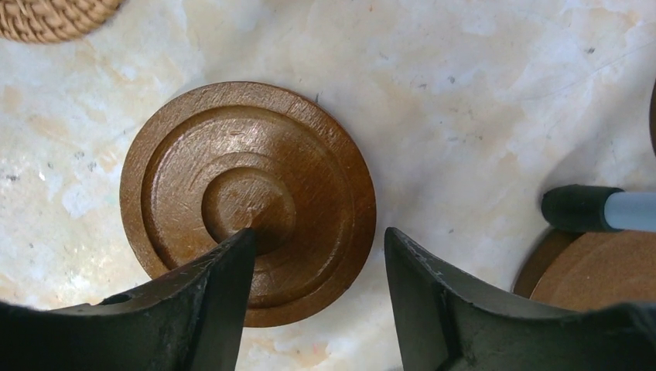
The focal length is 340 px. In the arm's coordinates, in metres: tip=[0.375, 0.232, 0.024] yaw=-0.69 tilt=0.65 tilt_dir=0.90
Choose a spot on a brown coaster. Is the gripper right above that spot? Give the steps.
Brown coaster: pixel (244, 160)
Spot straight below the gripper: (319, 233)
Error right in the image ≈ -0.032 m
Error up in the image ≈ 0.033 m
Image right, in the arm's axes = (cos(yaw), sin(yaw)) = (cos(-0.69), sin(-0.69)) = (0.771, -0.637)
Image up, in the arm's axes = (-sin(yaw), cos(yaw)) = (0.637, 0.771)
Move = error right · image right + error up · image up = -0.032 · (0.771, -0.637) + 0.033 · (0.637, 0.771) = (-0.004, 0.046) m
Goal = tip + move = (0.375, 0.232) + (-0.004, 0.046) = (0.371, 0.278) m
Distance to move = √((-0.004)² + 0.046²) = 0.046 m
Lined up (within 0.02 m)? 0.046 ≥ 0.02, so no
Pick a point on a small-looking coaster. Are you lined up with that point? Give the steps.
Small-looking coaster: pixel (37, 21)
Spot straight below the gripper: (319, 233)
Error right in the image ≈ -0.111 m
Error up in the image ≈ 0.087 m
Image right, in the arm's axes = (cos(yaw), sin(yaw)) = (cos(-0.69), sin(-0.69)) = (0.771, -0.637)
Image up, in the arm's axes = (-sin(yaw), cos(yaw)) = (0.637, 0.771)
Move = error right · image right + error up · image up = -0.111 · (0.771, -0.637) + 0.087 · (0.637, 0.771) = (-0.030, 0.138) m
Goal = tip + move = (0.375, 0.232) + (-0.030, 0.138) = (0.345, 0.370) m
Distance to move = √((-0.030)² + 0.138²) = 0.141 m
Lined up (within 0.02 m)? 0.141 ≥ 0.02, so no
